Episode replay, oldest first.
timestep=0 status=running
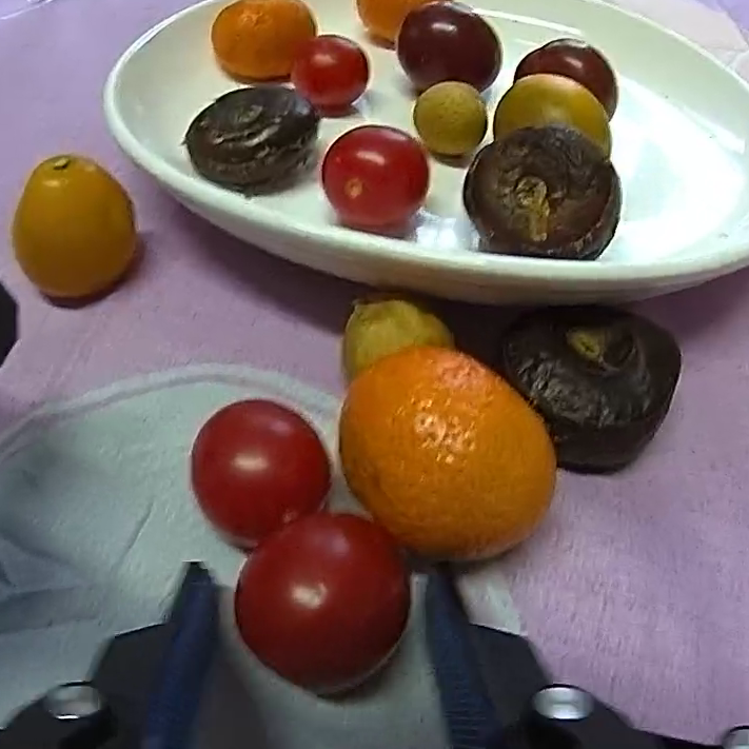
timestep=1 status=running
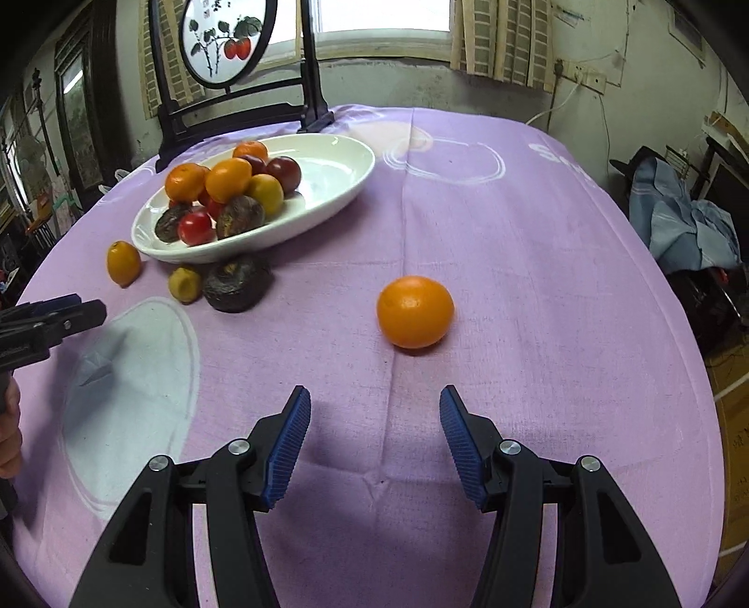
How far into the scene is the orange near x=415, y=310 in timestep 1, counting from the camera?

Somewhere near 13.2 cm.

